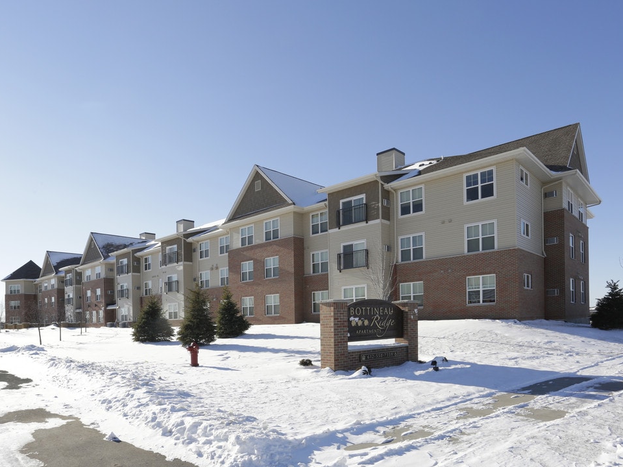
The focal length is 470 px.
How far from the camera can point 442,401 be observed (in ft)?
29.9

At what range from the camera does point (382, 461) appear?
576 cm

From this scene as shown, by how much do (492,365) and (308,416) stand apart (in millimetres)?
7464

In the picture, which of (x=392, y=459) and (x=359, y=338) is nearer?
(x=392, y=459)

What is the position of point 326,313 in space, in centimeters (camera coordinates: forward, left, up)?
(1242, -38, -212)

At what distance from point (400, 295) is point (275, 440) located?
21.0 m

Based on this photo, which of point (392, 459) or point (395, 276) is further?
point (395, 276)

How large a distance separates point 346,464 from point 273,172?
32.3 metres

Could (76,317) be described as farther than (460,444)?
Yes

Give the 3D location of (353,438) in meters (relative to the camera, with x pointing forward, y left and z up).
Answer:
(6.80, -0.60, -2.96)

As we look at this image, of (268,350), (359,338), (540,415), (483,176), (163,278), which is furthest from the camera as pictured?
(163,278)

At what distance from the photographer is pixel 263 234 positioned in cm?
3524

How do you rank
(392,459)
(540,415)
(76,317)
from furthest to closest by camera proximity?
(76,317) → (540,415) → (392,459)

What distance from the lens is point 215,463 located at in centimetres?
581

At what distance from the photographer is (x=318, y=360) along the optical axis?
14689 mm

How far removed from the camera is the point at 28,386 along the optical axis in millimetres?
12063

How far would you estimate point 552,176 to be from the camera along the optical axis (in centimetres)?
2542

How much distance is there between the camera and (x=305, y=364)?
527 inches

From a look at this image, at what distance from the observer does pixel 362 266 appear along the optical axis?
2762cm

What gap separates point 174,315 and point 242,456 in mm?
41918

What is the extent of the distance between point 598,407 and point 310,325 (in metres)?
20.7

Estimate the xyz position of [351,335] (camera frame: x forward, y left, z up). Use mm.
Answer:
(12739, -1077, -2749)

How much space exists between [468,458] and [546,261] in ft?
75.0
